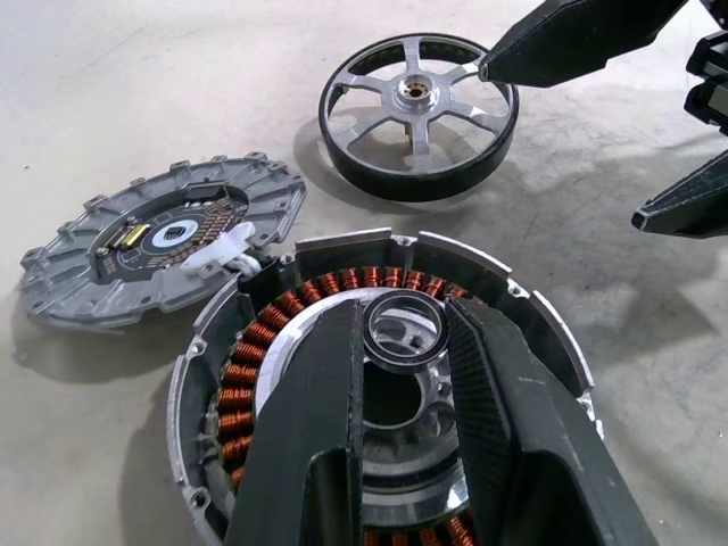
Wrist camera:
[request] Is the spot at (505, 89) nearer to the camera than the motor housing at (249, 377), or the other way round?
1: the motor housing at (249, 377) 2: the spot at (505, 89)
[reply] 1
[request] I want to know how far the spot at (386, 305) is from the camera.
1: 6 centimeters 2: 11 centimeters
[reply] 2
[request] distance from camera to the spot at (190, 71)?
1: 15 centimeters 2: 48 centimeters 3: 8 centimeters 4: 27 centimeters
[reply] 4
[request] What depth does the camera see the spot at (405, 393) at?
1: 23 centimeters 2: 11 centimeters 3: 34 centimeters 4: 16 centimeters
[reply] 2
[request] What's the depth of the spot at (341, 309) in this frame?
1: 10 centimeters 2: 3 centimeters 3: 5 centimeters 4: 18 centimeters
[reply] 1
